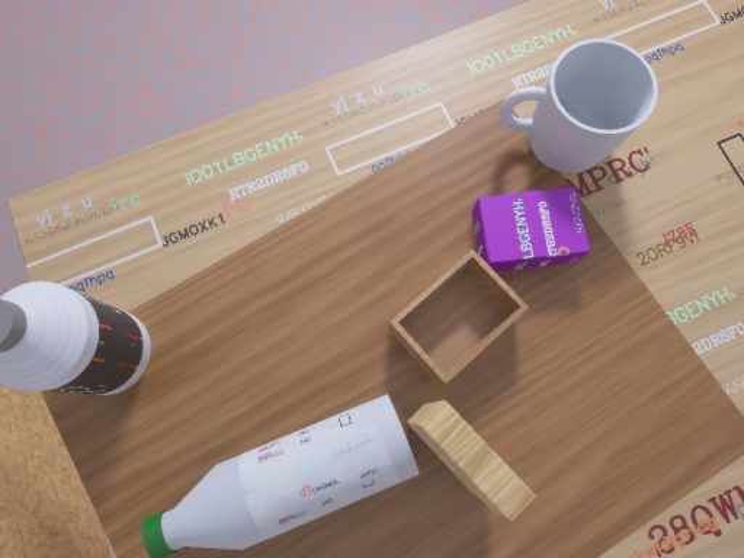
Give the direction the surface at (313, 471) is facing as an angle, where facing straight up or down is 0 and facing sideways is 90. 2°
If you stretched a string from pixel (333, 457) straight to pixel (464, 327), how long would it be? 5.8 inches
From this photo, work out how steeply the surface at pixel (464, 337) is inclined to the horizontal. 0°
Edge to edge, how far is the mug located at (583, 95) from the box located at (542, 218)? 0.9 inches
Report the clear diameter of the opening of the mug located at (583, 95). 2.9 inches
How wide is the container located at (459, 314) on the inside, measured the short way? 2.0 inches
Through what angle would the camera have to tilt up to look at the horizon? 76°
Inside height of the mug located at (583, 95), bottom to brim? 2.8 inches
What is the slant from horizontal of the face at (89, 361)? 90°
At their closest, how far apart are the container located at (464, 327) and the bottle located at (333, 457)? 1.4 inches
